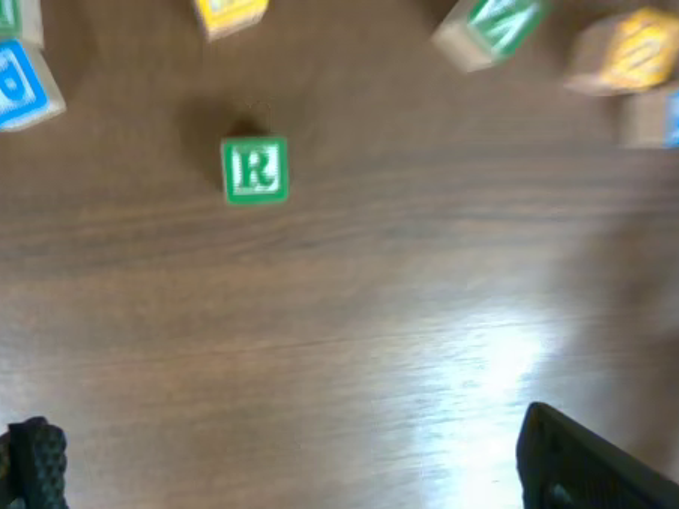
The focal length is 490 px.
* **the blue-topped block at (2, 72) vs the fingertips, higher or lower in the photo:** higher
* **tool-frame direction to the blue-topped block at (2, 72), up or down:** up
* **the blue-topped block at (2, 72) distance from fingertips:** 20.7 cm
